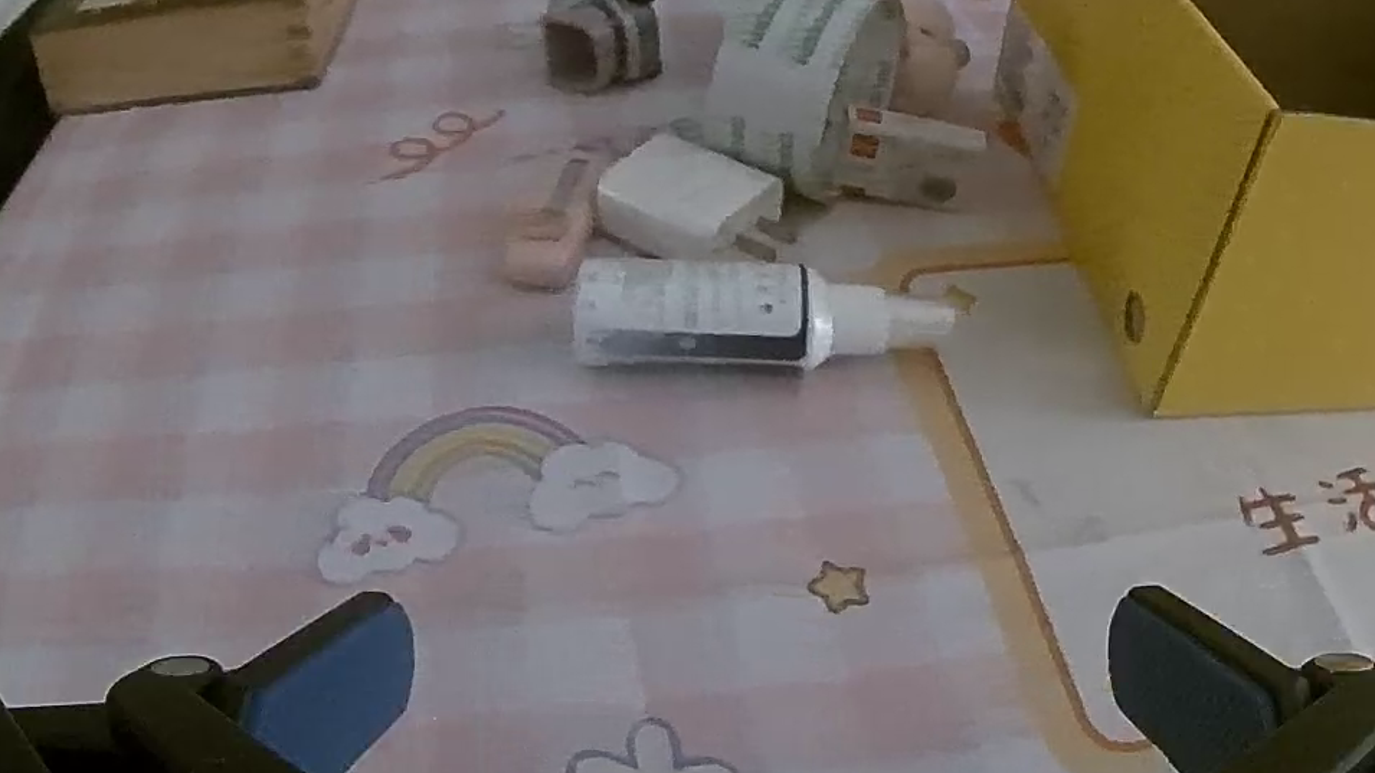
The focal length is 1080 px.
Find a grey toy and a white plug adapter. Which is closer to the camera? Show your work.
Grey toy: pixel (603, 25), depth ≈ 43.4 cm
White plug adapter: pixel (683, 197), depth ≈ 35.8 cm
Comparison: 35.8 < 43.4
Closer to the camera: white plug adapter
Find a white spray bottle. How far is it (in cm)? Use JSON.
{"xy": [719, 320], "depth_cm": 31.2}
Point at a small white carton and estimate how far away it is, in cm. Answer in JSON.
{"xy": [906, 161], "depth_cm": 39.2}
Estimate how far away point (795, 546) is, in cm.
28.6
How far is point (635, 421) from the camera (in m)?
0.316
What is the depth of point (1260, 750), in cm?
7.8
